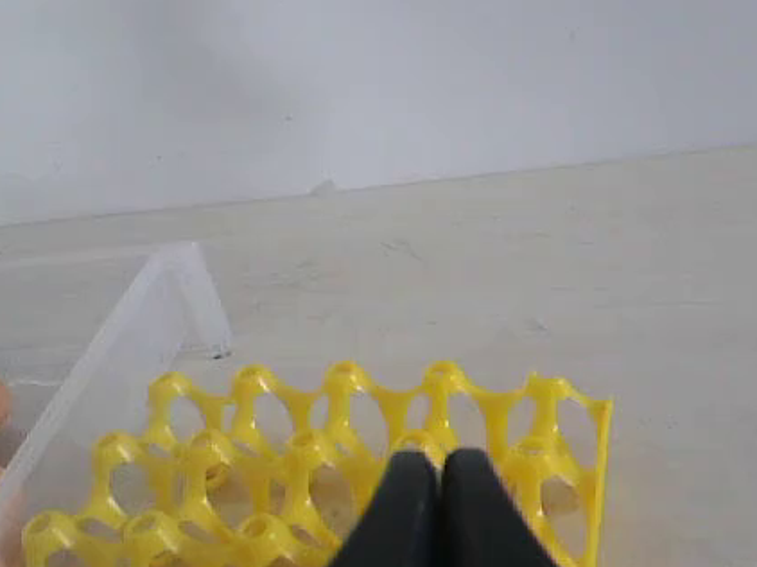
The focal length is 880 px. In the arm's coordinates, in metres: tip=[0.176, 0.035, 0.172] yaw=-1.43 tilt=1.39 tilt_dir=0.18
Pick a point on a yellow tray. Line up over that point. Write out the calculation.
Yellow tray: at (262, 478)
Going straight down, the gripper lands: below the image
Offset right in the image ≈ -0.117 m
Offset up in the image ≈ 0.210 m
Image right, in the arm's axes = (cos(yaw), sin(yaw)) = (cos(-1.43), sin(-1.43)) = (0.140, -0.990)
Image up, in the arm's axes = (-sin(yaw), cos(yaw)) = (0.990, 0.140)
Move = offset right × image right + offset up × image up = -0.117 × (0.140, -0.990) + 0.210 × (0.990, 0.140) = (0.192, 0.145) m
Goal = tip + move = (0.176, 0.035) + (0.192, 0.145) = (0.368, 0.180) m
Distance to move = √(0.192² + 0.145²) = 0.241 m
Lined up already (within 0.02 m)? 0.241 ≥ 0.02, so no
